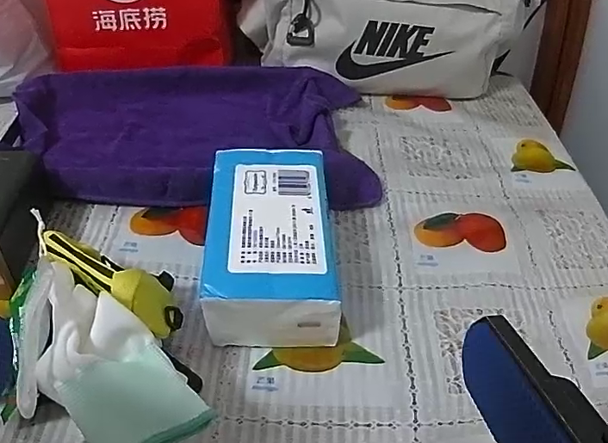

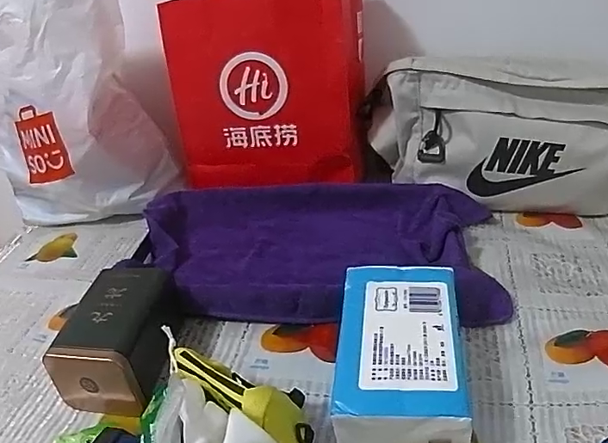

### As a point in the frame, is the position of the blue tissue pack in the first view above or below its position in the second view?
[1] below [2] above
2

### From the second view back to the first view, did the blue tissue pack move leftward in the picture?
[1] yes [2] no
1

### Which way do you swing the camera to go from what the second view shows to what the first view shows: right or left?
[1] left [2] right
2

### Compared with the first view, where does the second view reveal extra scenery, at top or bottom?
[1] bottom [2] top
2

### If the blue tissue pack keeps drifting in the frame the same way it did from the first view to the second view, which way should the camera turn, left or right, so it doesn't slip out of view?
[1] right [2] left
1

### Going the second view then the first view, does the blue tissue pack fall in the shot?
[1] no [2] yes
1

